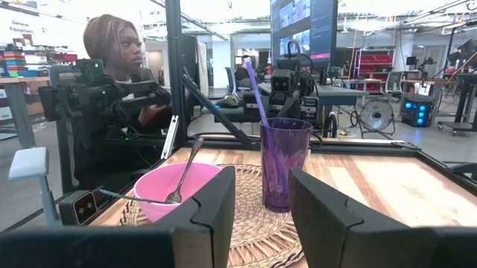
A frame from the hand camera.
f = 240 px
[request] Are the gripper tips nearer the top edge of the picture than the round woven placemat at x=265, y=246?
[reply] Yes
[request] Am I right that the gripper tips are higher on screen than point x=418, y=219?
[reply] Yes
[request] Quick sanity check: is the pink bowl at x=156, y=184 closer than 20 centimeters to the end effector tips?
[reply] No
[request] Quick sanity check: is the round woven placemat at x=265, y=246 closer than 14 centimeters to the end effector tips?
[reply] No
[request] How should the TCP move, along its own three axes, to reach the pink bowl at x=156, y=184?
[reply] 15.9 centimeters to the left; 17.6 centimeters down; 27.5 centimeters forward
